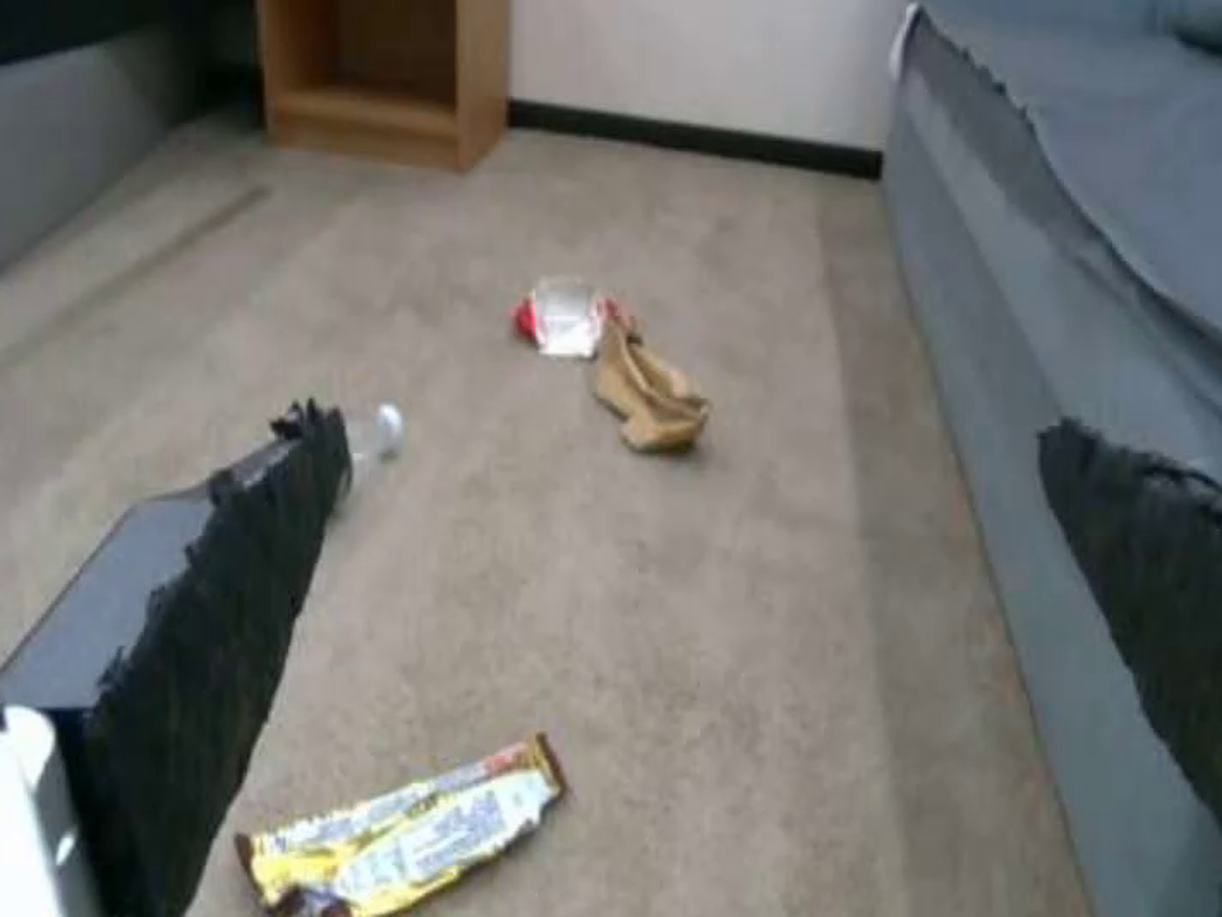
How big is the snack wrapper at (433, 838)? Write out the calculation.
Real span ≈ 18.8 cm
Opposite edges: (259, 897), (560, 796)
Span in the image = √((560 − 259)² + (897 − 796)²) = 317 px
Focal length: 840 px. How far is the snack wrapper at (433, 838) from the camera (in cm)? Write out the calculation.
Distance from the camera = focal length × real span / span in the image = 840 × 18.8 / 317 = 49.8 cm
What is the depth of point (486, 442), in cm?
89.4
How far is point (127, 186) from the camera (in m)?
1.373
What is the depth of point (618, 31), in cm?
176.2
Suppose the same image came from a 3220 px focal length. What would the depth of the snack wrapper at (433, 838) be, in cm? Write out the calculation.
Distance from the camera = focal length × real span / span in the image = 3220 × 18.8 / 317 = 191.0 cm
